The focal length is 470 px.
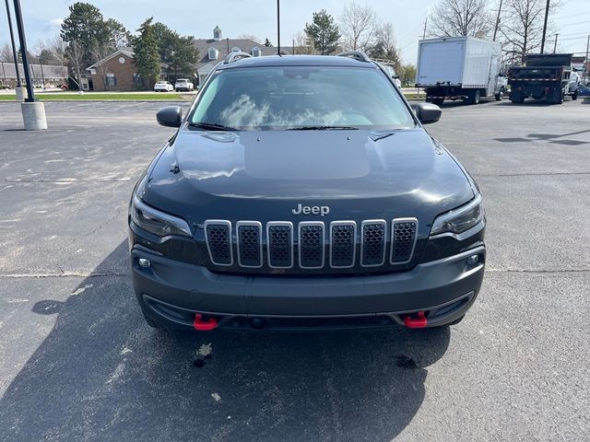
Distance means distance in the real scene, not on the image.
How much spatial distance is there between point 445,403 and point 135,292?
5.79 feet

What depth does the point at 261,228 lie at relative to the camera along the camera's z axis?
2.27 metres

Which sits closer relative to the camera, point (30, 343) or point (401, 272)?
point (401, 272)

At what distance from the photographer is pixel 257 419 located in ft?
7.82

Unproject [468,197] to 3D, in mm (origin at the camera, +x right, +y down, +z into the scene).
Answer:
(944, -128, 2551)

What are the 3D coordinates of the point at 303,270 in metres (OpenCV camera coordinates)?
(0.04, 0.24, 2.31)

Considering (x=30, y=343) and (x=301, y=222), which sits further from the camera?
(x=30, y=343)

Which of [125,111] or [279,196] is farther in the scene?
[125,111]

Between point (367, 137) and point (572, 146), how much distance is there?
31.0 feet

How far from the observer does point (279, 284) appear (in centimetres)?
226

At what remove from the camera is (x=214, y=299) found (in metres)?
2.28

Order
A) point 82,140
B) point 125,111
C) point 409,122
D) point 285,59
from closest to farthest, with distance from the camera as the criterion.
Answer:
1. point 409,122
2. point 285,59
3. point 82,140
4. point 125,111

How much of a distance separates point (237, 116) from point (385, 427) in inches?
94.4

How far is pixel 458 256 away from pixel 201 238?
1314 mm

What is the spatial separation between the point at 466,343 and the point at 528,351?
14.4 inches

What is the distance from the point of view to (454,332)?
10.4 ft

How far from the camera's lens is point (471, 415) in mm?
2402

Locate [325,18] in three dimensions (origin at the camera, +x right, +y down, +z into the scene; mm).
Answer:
(4546, -29785, 69125)

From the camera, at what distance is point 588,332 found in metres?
3.15

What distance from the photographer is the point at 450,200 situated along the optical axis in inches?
96.9

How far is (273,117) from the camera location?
3570 mm

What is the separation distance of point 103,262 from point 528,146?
9680mm

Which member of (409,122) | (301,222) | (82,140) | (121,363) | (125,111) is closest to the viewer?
(301,222)
